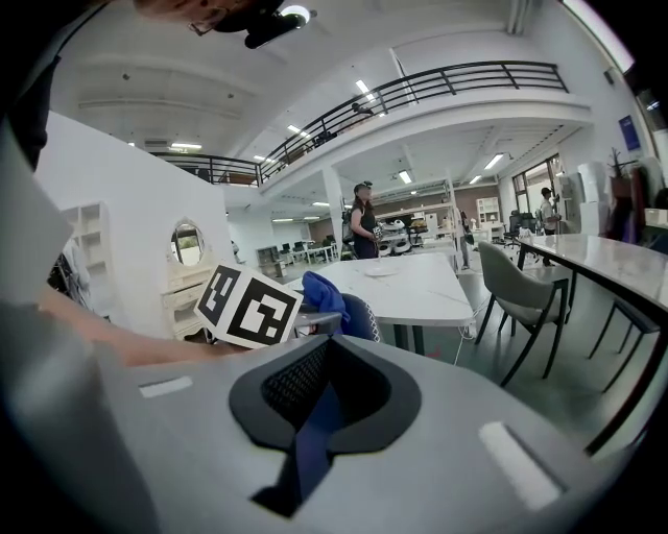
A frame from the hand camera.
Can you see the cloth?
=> Yes.
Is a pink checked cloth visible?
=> No.
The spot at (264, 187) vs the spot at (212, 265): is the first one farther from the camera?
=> Yes.
